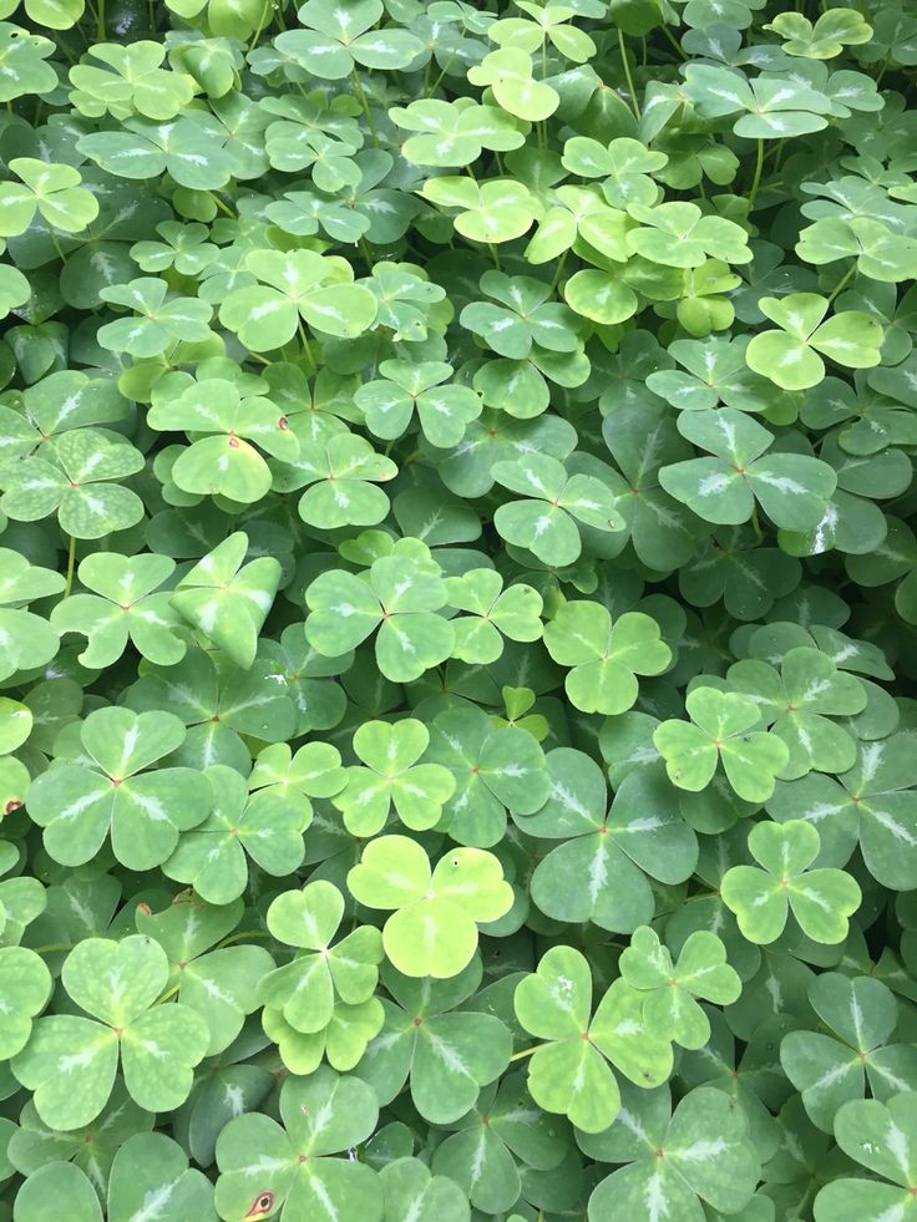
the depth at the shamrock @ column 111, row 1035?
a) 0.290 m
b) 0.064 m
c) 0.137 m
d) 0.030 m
a)

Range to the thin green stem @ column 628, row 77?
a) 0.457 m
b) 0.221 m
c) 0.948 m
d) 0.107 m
a)

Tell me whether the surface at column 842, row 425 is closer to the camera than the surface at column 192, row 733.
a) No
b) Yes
a)

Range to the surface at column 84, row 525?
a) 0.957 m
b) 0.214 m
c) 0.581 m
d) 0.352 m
d)

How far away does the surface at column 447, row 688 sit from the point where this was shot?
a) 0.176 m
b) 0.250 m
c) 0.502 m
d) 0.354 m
d)

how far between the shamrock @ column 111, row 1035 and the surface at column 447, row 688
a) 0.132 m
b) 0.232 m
a)

